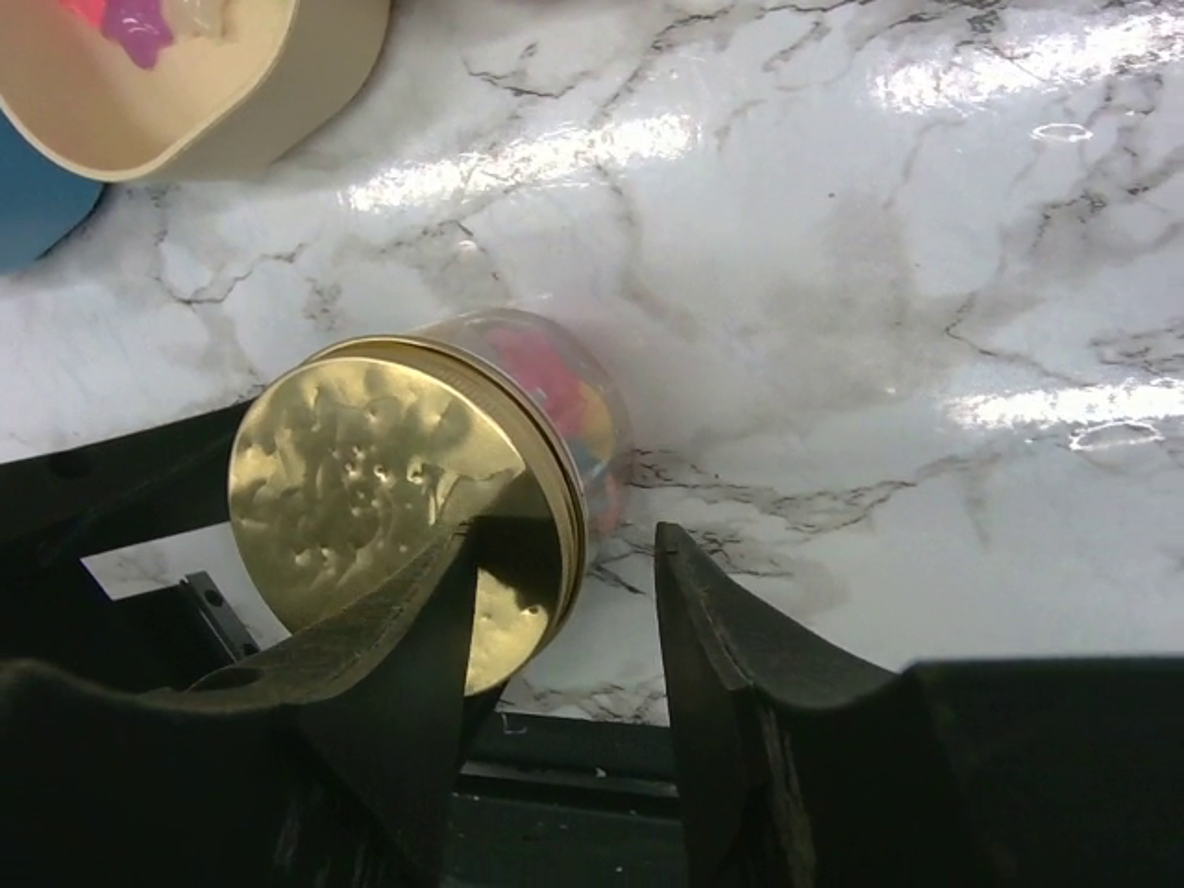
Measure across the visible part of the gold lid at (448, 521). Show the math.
Real size ~ 8.1 cm
Edge pixels: (233, 445), (580, 568)
Apparent size = sqrt((580 - 233)**2 + (568 - 445)**2) = 368 px
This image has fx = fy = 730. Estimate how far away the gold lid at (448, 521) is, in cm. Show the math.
Depth = focal length * real size / apparent size = 730 * 8.1 / 368 = 16.1 cm
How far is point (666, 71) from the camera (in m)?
0.17
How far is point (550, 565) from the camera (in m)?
0.15
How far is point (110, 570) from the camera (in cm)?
28.5
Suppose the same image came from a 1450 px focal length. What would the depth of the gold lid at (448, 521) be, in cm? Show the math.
Depth = focal length * real size / apparent size = 1450 * 8.1 / 368 = 31.9 cm
